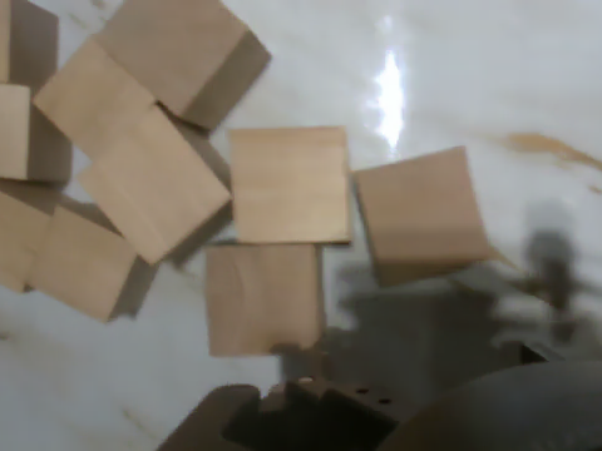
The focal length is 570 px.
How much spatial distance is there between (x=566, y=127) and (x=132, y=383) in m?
0.309

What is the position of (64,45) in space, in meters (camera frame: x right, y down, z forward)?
(-0.145, -0.111, 0.358)

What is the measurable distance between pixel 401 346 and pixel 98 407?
0.647ft

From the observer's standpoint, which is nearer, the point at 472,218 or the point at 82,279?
the point at 472,218

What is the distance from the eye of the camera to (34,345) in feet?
1.222

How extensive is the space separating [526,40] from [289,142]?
0.516 feet

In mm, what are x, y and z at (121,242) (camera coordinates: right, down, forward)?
(-97, 9, 311)

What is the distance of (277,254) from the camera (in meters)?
0.291

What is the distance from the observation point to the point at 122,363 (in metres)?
0.367

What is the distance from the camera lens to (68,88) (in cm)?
31.0

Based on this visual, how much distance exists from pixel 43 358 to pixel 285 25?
0.259m

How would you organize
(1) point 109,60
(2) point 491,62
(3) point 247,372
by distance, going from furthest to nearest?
(3) point 247,372, (2) point 491,62, (1) point 109,60

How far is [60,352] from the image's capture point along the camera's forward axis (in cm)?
37.1

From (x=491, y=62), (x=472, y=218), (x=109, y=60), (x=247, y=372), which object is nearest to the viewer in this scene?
(x=472, y=218)

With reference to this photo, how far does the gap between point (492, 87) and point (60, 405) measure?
0.334 metres

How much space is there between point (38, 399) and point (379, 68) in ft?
0.985

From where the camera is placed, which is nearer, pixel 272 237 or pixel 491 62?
pixel 272 237

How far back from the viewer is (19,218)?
31.9cm

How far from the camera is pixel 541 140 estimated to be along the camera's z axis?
0.330m

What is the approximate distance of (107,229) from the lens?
1.021 feet

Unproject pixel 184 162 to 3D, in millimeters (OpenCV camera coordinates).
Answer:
(-60, -33, 295)

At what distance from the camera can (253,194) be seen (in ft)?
0.958
